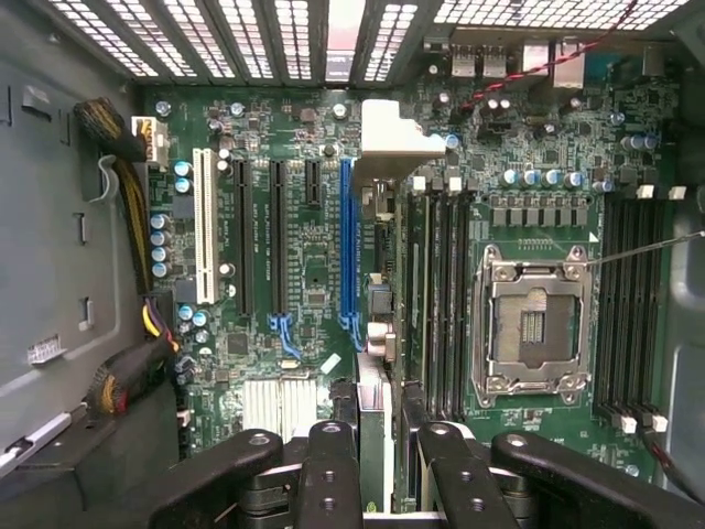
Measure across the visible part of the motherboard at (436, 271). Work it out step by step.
Actual span ≈ 30.8 cm
Opposite edges: (153, 269), (663, 274)
Span in the image = √((663 − 153)² + (274 − 269)²) = 510 px
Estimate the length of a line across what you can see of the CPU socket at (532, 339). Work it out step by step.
Actual span ≈ 8.3 cm
Opposite edges: (532, 261), (532, 393)
Span in the image = 393 − 261 = 132 px
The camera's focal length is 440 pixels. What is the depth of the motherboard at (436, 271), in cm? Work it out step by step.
Depth = focal length × actual span ÷ span in the image = 440 × 30.8 ÷ 510 = 26.6 cm
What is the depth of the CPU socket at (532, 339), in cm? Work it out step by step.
Depth = focal length × actual span ÷ span in the image = 440 × 8.3 ÷ 132 = 27.7 cm
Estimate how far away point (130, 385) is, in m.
0.190
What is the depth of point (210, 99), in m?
0.244
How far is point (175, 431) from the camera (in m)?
0.233
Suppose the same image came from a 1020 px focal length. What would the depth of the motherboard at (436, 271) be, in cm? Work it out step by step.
Depth = focal length × actual span ÷ span in the image = 1020 × 30.8 ÷ 510 = 61.6 cm
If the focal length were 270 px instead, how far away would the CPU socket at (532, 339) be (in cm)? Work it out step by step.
Depth = focal length × actual span ÷ span in the image = 270 × 8.3 ÷ 132 = 17.0 cm
